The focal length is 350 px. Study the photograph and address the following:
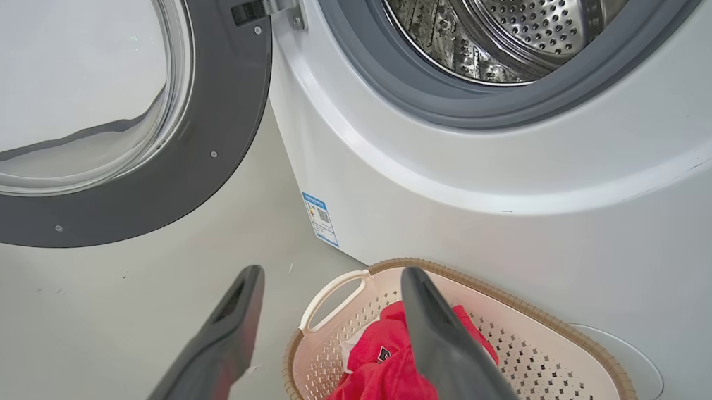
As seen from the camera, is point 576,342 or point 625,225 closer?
point 625,225

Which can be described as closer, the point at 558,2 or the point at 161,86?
the point at 161,86

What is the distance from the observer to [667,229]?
25.0 centimetres

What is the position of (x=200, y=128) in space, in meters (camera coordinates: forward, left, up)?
(0.394, 0.183, 0.085)

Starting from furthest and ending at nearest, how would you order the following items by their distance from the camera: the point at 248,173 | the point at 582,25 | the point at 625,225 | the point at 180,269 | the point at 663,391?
1. the point at 248,173
2. the point at 180,269
3. the point at 582,25
4. the point at 663,391
5. the point at 625,225

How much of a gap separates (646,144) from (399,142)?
219 millimetres

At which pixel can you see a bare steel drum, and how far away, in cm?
(504, 15), 60.4 cm

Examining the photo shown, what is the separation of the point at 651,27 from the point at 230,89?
0.363 meters

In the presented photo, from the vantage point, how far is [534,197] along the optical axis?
322mm

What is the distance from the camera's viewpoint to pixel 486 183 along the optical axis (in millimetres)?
353

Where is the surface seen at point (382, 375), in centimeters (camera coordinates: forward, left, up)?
(28.1, -2.1, -14.5)

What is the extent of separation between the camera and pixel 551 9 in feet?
1.868

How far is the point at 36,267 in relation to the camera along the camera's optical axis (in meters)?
0.805

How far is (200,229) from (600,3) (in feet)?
2.808

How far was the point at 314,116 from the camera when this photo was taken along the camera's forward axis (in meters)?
0.462

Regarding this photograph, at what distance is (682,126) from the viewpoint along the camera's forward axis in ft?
0.746

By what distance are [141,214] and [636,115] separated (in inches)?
19.18

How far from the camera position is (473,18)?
609 mm
